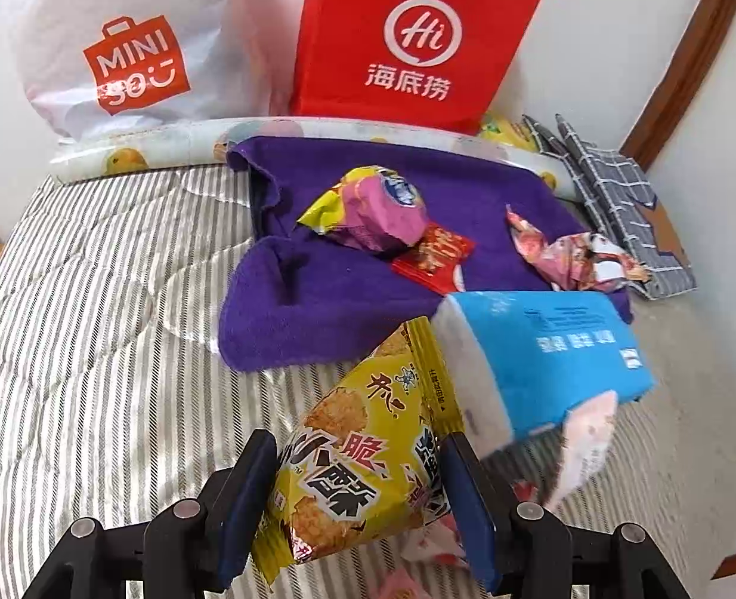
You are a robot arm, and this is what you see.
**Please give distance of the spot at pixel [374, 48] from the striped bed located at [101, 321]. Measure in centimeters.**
35.4

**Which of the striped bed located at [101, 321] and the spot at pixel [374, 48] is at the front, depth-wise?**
striped bed located at [101, 321]

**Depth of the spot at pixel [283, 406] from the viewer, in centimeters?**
19.0

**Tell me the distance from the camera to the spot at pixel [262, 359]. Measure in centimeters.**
19.5

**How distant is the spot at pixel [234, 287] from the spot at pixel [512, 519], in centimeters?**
17.4

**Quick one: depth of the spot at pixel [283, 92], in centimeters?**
41.7

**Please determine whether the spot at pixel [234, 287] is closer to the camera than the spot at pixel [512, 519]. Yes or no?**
No.

